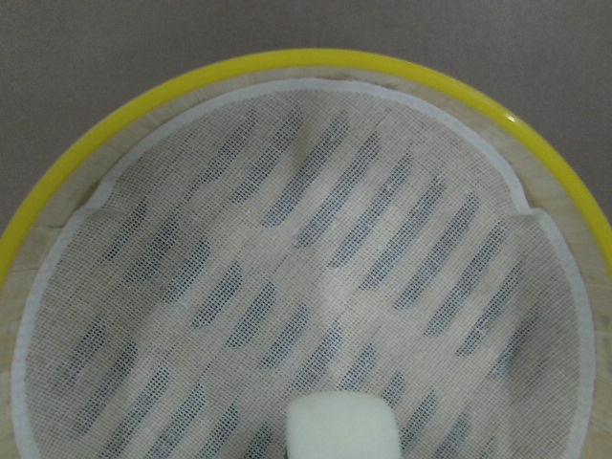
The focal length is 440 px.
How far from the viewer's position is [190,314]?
0.17 metres

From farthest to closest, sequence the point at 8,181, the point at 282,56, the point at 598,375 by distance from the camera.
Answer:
the point at 8,181, the point at 598,375, the point at 282,56

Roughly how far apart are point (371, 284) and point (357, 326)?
18mm

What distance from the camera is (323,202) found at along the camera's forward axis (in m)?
0.18

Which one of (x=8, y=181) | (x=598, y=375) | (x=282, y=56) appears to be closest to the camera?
(x=282, y=56)

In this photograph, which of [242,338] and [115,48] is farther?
[115,48]

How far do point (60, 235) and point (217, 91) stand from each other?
75 millimetres

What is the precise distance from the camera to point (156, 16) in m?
0.20

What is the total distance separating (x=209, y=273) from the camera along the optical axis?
176mm

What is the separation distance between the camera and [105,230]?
16.8cm

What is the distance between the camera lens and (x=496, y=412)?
0.18 meters

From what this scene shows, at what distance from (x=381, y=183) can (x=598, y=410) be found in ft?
0.39

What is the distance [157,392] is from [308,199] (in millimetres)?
97

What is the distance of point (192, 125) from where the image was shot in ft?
0.54

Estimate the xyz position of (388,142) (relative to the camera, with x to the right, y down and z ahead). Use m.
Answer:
(0.033, -0.035, 0.175)

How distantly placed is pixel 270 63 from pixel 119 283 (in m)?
0.10

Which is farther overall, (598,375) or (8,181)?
(8,181)

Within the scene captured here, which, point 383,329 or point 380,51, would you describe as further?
point 380,51

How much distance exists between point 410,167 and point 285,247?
0.195 feet

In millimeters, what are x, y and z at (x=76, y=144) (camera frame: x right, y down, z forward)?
(-70, -27, 136)

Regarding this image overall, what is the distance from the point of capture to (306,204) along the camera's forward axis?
179 mm

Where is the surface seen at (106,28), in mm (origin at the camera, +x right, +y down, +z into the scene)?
(-91, -92, 201)

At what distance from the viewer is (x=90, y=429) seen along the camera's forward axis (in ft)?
0.55
